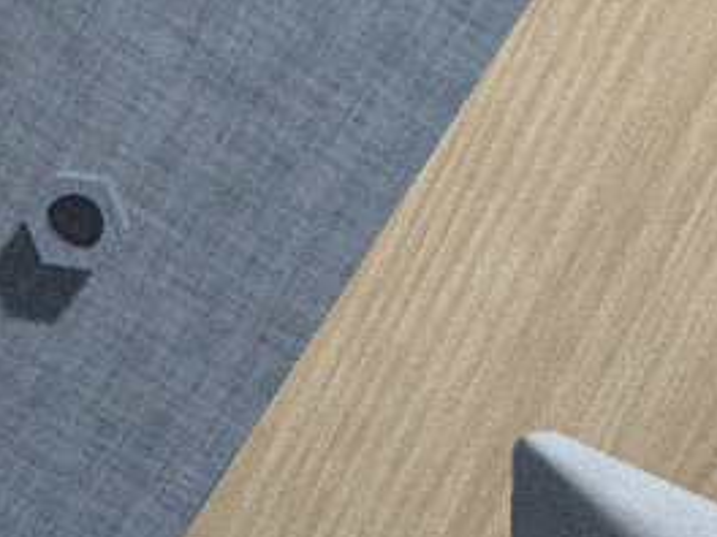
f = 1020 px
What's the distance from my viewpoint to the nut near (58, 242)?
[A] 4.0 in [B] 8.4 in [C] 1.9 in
[B] 8.4 in

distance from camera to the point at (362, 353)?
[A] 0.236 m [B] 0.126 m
[A] 0.236 m

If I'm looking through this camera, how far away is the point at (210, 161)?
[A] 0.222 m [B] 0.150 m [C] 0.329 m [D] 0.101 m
[A] 0.222 m

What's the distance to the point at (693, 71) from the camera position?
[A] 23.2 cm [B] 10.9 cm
[A] 23.2 cm

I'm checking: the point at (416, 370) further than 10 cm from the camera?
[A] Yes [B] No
[A] Yes

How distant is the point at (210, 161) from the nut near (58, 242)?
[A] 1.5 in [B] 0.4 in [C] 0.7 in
[A] 1.5 in

